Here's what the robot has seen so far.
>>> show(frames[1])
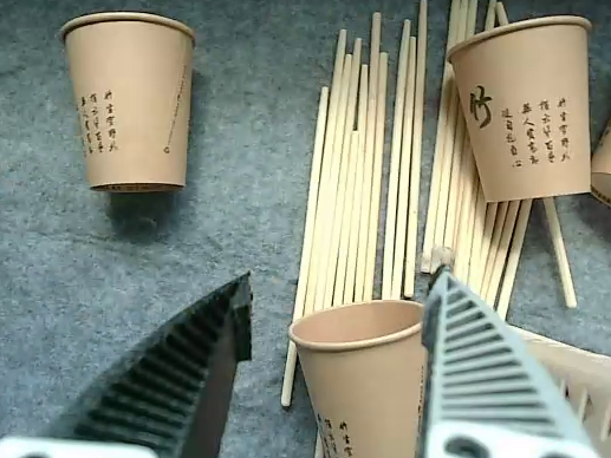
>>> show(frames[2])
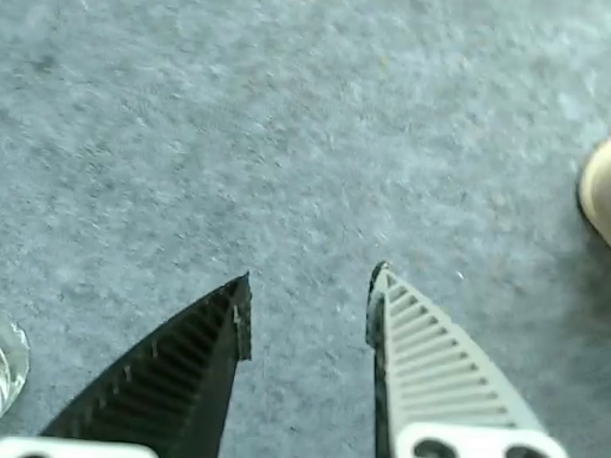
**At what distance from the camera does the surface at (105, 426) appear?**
84 millimeters

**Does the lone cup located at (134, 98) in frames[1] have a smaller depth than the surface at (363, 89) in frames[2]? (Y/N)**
N

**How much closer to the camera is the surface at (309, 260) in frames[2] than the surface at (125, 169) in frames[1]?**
70 millimeters

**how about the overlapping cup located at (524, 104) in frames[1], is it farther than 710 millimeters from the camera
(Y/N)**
N

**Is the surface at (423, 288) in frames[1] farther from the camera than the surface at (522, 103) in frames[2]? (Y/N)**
Y

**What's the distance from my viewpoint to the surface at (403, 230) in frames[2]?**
202 millimeters

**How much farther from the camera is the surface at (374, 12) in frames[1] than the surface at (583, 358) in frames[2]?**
144 millimeters

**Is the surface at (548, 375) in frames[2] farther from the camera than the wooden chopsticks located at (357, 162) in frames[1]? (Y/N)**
N

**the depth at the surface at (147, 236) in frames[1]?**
323 millimeters

